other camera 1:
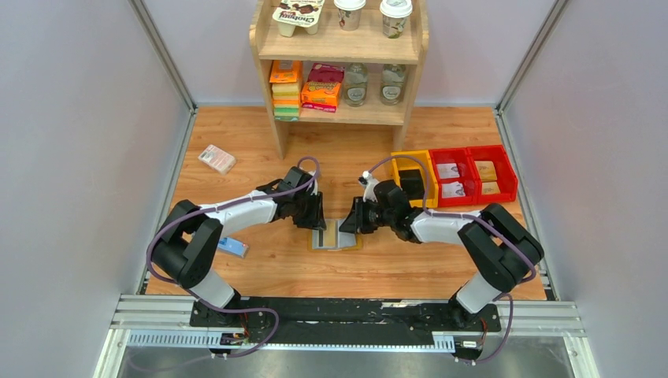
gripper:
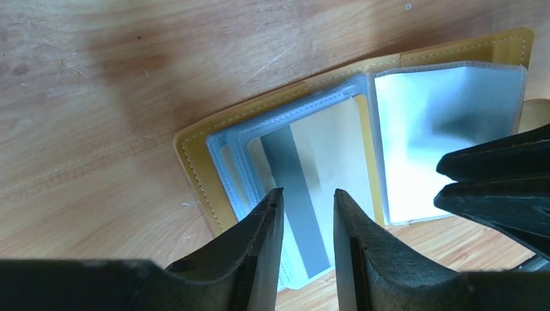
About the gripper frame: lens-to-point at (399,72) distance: 0.149 m
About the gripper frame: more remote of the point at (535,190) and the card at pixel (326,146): the card at pixel (326,146)
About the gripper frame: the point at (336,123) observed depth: 0.150 m
